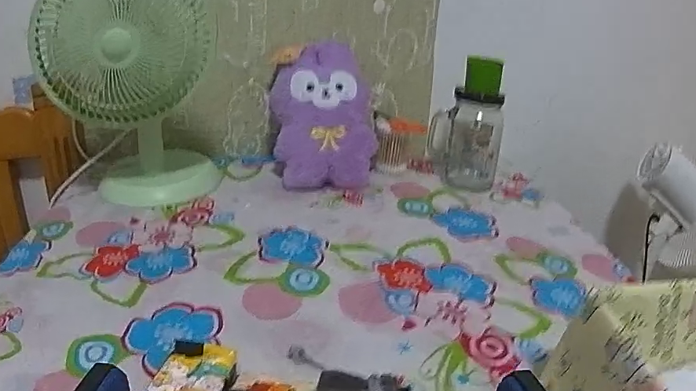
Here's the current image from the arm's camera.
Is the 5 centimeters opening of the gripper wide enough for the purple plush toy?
no
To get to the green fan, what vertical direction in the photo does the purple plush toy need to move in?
up
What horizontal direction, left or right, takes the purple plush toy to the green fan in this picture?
left
